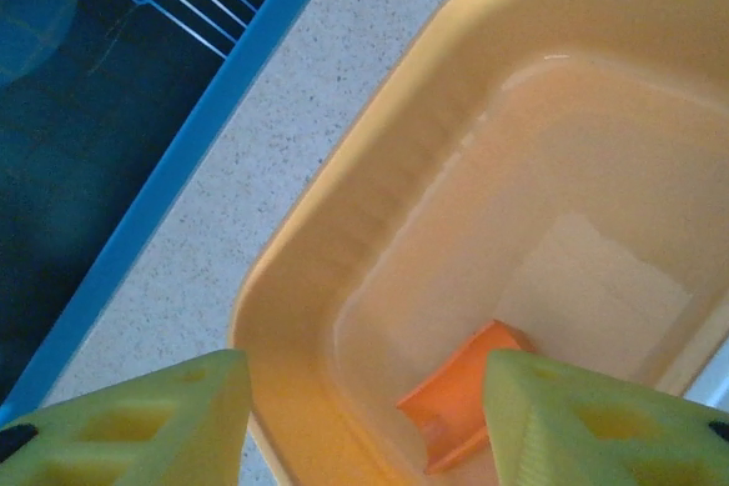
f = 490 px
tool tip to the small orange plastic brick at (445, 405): 12.7 centimeters
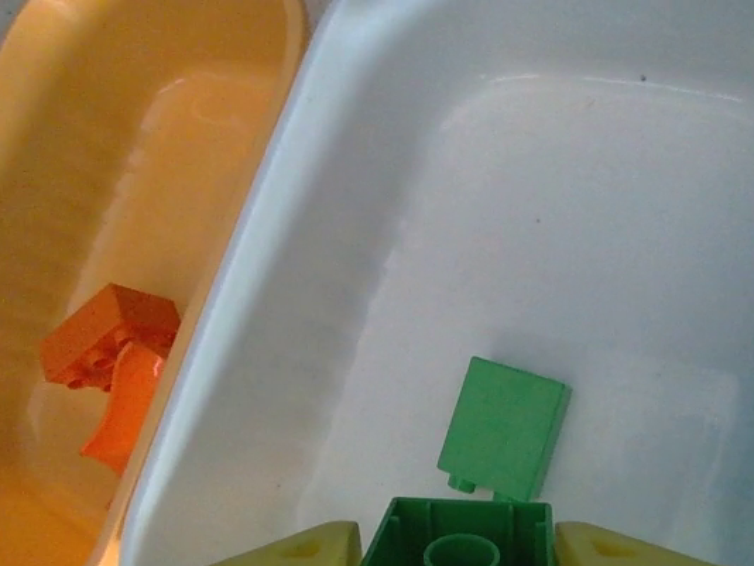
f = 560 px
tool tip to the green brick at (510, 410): 8.2 centimeters
